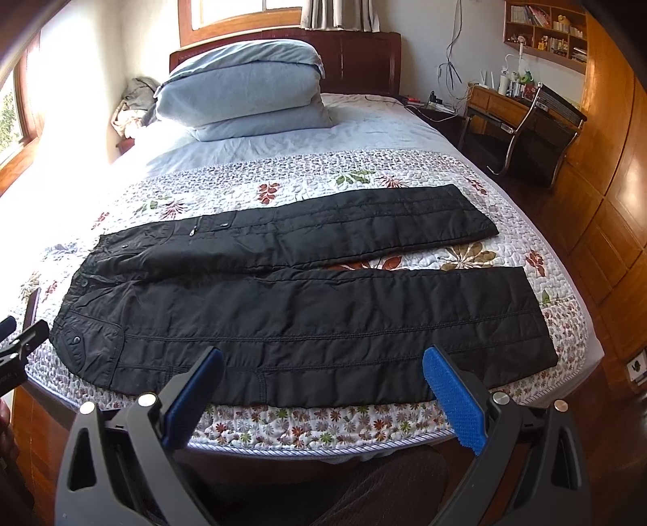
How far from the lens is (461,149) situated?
121.8 cm

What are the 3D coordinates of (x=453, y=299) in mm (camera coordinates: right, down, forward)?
(195, 34, 335)

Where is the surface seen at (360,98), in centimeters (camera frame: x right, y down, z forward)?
(26.2, -121.5, 137.7)

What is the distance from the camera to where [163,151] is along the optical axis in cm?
89.8

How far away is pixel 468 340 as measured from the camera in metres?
0.29

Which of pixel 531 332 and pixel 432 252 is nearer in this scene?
pixel 531 332

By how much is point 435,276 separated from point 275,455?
0.34 metres

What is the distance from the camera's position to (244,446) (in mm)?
245

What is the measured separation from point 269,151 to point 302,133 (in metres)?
0.20

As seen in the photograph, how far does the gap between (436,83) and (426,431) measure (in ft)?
7.86

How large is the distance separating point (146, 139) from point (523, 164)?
204.9 cm

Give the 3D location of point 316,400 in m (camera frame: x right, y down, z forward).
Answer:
(-0.008, 0.145, 0.267)

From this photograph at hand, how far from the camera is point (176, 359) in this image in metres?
0.29

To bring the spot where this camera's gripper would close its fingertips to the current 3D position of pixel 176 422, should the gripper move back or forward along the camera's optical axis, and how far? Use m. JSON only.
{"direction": "back", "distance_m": 0.064}

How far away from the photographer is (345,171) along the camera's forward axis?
64.6cm

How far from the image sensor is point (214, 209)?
578 millimetres

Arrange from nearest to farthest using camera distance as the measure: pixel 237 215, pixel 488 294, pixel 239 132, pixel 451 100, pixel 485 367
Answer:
1. pixel 485 367
2. pixel 488 294
3. pixel 237 215
4. pixel 239 132
5. pixel 451 100

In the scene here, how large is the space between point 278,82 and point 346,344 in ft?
3.23

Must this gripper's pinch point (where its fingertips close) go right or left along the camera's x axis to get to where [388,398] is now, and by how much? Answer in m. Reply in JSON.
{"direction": "right", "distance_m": 0.077}

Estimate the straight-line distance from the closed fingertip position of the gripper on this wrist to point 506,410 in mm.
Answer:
94

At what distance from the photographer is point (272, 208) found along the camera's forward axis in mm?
529

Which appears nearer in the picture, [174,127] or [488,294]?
[488,294]

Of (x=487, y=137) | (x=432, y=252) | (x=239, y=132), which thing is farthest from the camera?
(x=487, y=137)

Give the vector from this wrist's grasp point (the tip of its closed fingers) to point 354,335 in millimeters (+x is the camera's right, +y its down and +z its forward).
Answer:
(40, 40, 185)

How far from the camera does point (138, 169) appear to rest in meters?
0.80

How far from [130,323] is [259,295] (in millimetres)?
236

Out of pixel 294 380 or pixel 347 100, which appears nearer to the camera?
pixel 294 380
